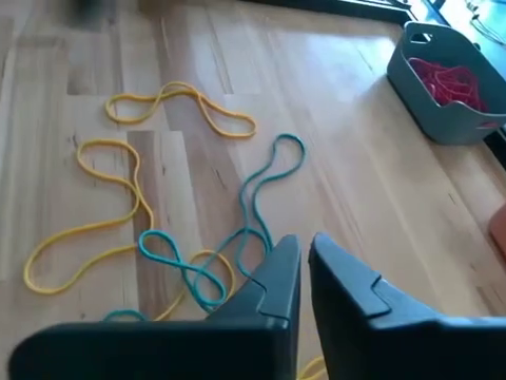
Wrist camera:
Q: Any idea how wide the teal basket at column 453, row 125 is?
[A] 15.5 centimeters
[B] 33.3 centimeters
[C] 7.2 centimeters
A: A
